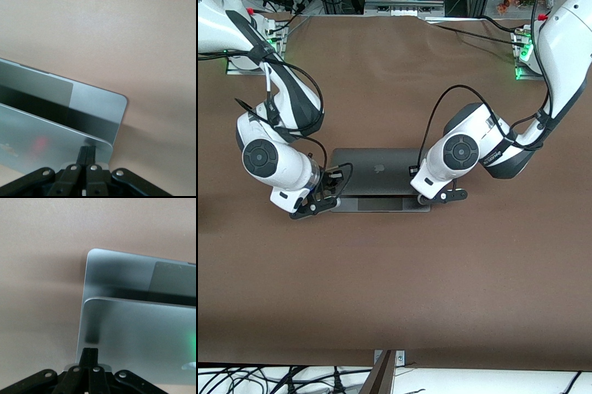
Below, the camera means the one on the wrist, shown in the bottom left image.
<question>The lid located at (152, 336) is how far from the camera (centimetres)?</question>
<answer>17.9 centimetres, roughly.</answer>
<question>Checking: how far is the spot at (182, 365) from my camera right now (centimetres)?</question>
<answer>Close to 22.1 centimetres.</answer>
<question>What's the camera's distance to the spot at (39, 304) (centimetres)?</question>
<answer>Approximately 20.9 centimetres.</answer>
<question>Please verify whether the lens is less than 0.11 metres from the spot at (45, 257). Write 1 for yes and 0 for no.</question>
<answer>0</answer>
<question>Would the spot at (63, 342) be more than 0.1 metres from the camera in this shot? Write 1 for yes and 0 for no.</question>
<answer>1</answer>
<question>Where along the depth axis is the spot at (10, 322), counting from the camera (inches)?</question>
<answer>It's about 8.5 inches away.</answer>
